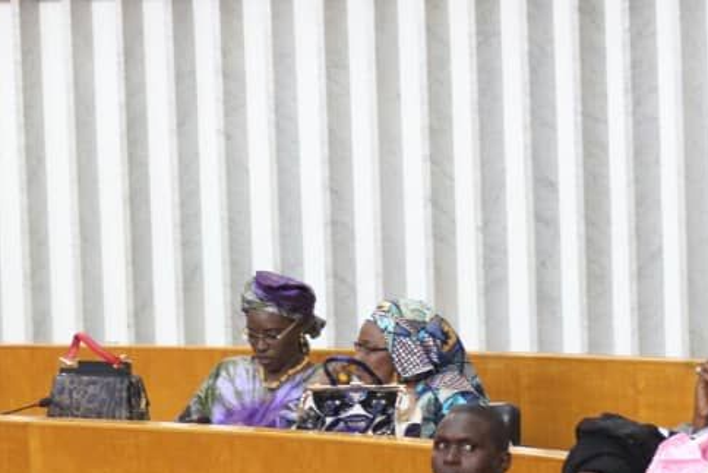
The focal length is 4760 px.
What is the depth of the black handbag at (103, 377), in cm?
1582.8
